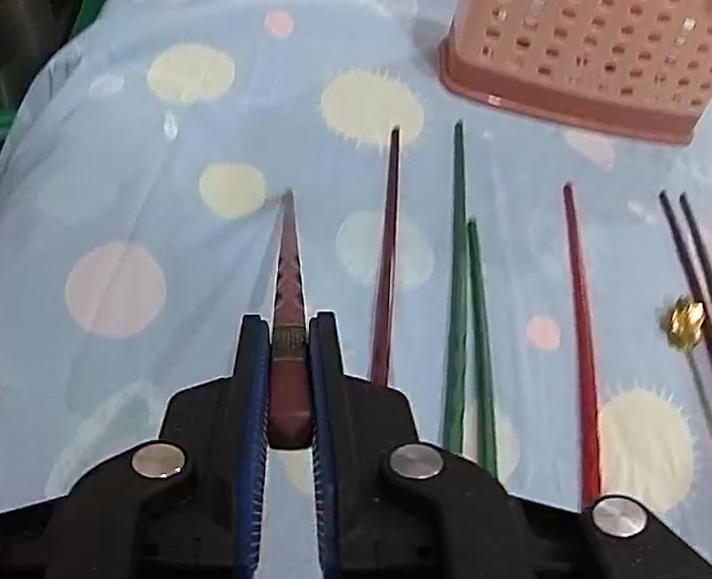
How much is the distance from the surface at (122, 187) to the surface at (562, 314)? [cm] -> 22.9 centimeters.
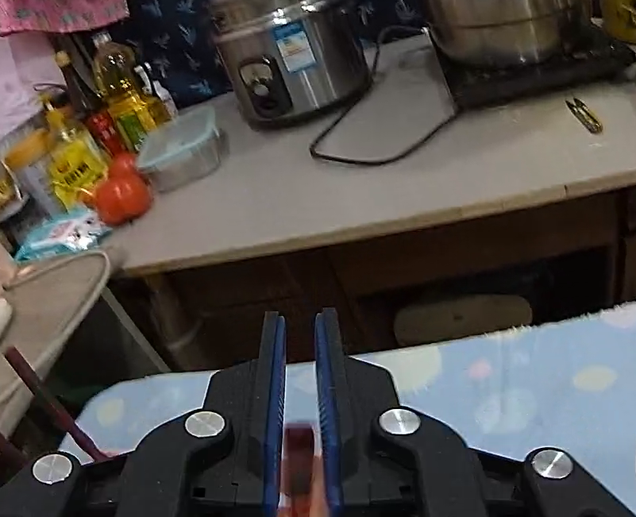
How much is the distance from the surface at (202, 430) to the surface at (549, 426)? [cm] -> 29.2 centimeters.
